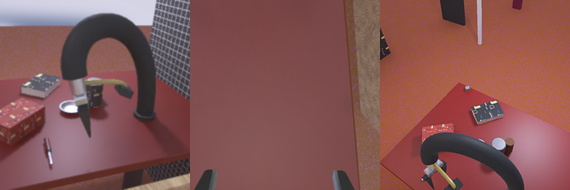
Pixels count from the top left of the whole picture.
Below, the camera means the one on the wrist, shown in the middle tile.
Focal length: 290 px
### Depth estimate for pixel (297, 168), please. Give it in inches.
10.1

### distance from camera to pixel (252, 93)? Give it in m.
0.223

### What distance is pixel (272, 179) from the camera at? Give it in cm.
25.6

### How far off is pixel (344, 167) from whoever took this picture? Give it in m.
0.263

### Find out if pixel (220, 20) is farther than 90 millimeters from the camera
yes

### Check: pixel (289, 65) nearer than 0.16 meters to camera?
no

